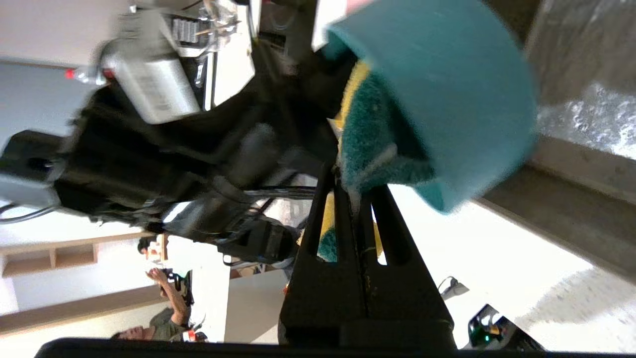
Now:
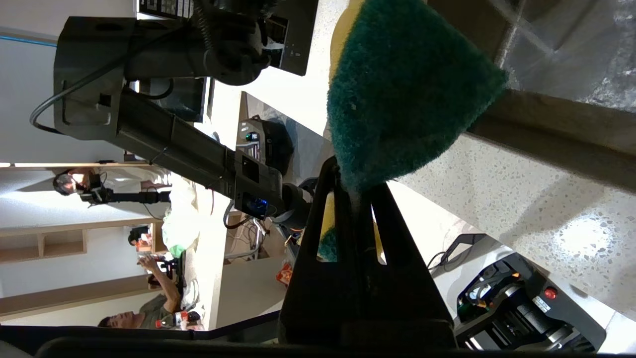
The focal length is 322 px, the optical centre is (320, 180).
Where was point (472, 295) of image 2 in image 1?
[484, 321]
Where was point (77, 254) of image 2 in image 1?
[88, 265]
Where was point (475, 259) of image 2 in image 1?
hidden
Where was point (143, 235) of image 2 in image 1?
[152, 244]
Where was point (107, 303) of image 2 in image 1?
[117, 316]
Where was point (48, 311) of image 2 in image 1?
[61, 324]
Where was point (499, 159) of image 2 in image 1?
[510, 234]
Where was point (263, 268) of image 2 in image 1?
[270, 281]
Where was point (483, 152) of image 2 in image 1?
[492, 222]
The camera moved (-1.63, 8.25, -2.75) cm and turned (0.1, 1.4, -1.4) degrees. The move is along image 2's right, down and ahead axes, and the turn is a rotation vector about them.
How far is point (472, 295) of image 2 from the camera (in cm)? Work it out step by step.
Match in image 1: (484, 321)
Lens distortion: small
With the camera's turn undone = (484, 321) rotated by (-0.1, -1.4, 1.4) degrees = (471, 324)
Disparity in y = 324 - 295 = 29 px
Pixels from centre = 324 - 180 = 144 px
Depth = (focal length * move down - pixels from centre * move ahead) / disparity = (322 * 8.25 - 144 * (-2.75)) / 29 = (2656.5 - (-396)) / 29 = 3052.5 / 29 = 105.3 cm
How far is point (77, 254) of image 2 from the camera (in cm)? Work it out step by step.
Match in image 1: (88, 265)
Lens distortion: small
With the camera's turn undone = (88, 265) rotated by (-0.1, -1.4, 1.4) degrees = (74, 261)
Disparity in y = 261 - 254 = 7 px, too small to triangulate
Depth ≈ 407.0 cm
